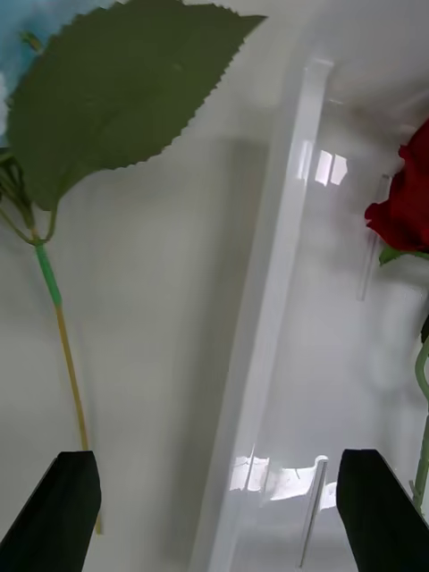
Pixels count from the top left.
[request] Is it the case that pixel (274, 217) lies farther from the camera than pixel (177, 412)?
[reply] nope
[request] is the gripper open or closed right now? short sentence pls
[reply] The gripper is open, with its two black fingers apart.
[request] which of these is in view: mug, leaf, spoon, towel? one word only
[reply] leaf
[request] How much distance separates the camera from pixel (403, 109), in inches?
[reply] 7.1
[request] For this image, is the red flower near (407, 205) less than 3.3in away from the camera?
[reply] nope
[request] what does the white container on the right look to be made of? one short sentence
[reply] It looks like shiny white plastic.
